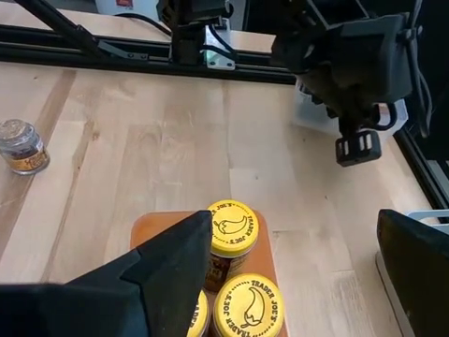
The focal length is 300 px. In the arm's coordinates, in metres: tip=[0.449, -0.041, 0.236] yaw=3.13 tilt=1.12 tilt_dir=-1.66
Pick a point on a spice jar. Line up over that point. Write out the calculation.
Spice jar: at (16, 139)
Where the gripper would land: (253, 327)
Offset right in the picture ≈ -0.261 m
Offset up in the picture ≈ 0.184 m
Picture right, in the arm's axes = (cos(yaw), sin(yaw)) = (cos(3.13), sin(3.13)) = (-1.000, 0.012)
Picture up, in the arm's axes = (-sin(yaw), cos(yaw)) = (-0.012, -1.000)
Move = offset right × picture right + offset up × picture up = -0.261 × (-1.000, 0.012) + 0.184 × (-0.012, -1.000) = (0.259, -0.187) m
Target = tip + move = (0.449, -0.041) + (0.259, -0.187) = (0.708, -0.228) m
Length of the move = √(0.259² + (-0.187)²) = 0.319 m
Lined up already (within 0.02 m)? 0.319 ≥ 0.02, so no
